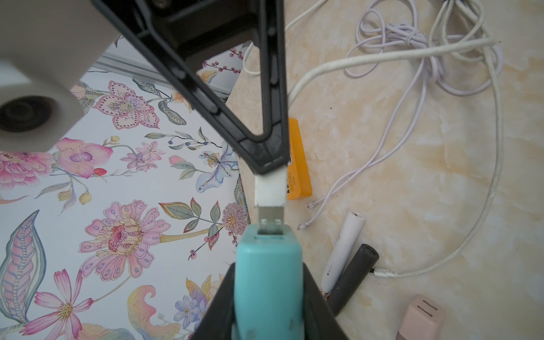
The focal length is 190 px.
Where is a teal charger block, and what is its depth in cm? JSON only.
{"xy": [269, 288], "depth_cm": 6.7}
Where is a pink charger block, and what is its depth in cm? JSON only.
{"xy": [425, 314], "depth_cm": 19.4}
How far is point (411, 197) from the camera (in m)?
0.235
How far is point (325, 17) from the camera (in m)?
0.361
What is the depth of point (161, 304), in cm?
37.4
